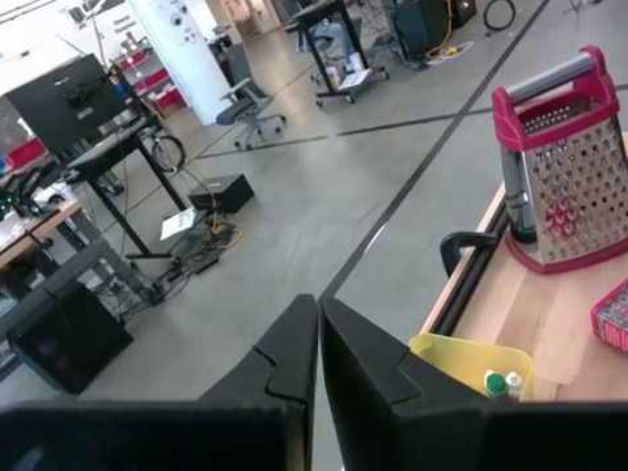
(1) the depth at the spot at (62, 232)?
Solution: 2.62 meters
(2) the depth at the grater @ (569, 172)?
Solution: 0.51 meters
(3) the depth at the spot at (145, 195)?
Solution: 4.65 meters
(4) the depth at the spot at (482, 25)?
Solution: 4.36 meters
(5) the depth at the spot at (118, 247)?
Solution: 3.52 meters
